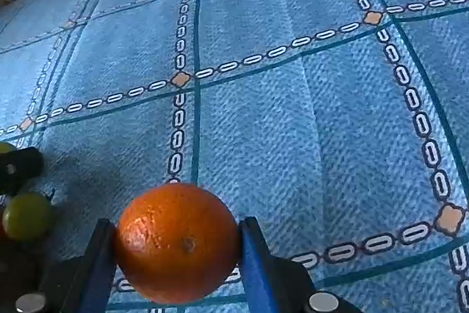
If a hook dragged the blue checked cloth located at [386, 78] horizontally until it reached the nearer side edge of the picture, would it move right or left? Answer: Right.
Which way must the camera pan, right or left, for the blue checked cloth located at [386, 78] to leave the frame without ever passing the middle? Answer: Left.
